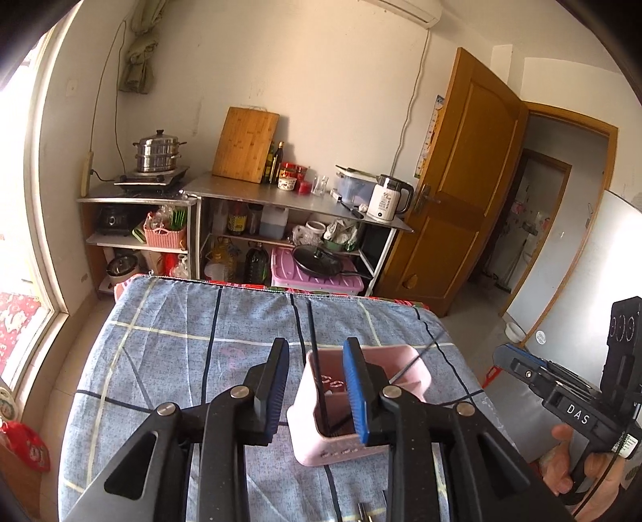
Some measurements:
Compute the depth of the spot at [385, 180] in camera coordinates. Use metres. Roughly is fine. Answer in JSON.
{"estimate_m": 1.14}
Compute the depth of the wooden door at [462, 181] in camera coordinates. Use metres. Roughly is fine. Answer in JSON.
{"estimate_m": 1.25}
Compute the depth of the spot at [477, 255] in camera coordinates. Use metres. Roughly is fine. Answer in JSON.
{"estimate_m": 1.63}
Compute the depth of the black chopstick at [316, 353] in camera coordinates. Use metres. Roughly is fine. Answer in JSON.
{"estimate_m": 0.26}
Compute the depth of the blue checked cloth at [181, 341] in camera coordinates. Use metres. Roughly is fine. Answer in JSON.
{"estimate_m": 0.37}
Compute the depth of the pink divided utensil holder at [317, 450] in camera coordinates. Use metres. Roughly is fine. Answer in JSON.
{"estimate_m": 0.23}
